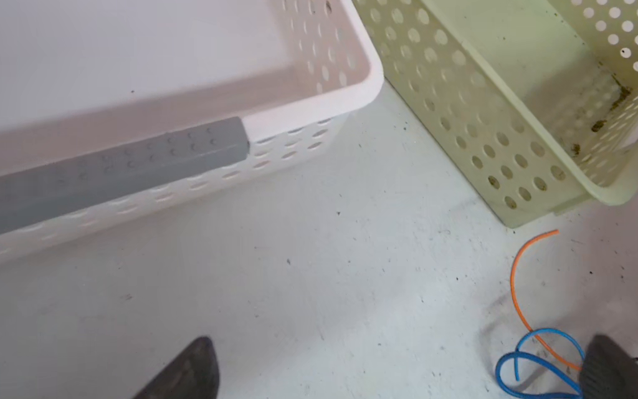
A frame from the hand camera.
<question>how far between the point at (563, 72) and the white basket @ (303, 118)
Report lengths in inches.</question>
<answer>10.3 inches</answer>
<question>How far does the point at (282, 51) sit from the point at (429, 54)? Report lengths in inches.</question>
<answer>3.8 inches</answer>
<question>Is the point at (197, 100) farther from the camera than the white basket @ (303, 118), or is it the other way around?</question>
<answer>The point at (197, 100)</answer>
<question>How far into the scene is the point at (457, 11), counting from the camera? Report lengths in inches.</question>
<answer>12.1 inches</answer>
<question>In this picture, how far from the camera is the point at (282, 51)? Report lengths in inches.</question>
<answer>10.5 inches</answer>
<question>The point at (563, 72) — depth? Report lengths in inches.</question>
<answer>12.1 inches</answer>
